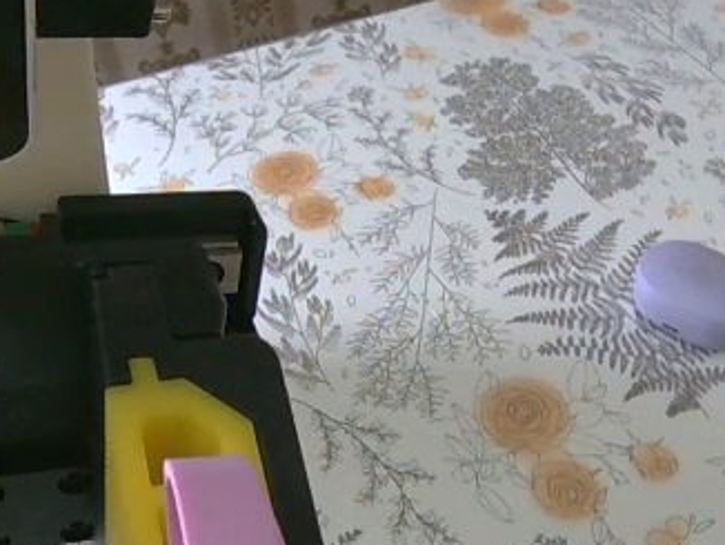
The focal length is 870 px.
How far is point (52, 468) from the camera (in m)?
0.147
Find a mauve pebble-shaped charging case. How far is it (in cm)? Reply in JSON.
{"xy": [694, 290], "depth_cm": 38.6}
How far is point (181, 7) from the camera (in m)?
0.652
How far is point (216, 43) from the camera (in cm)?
68.0
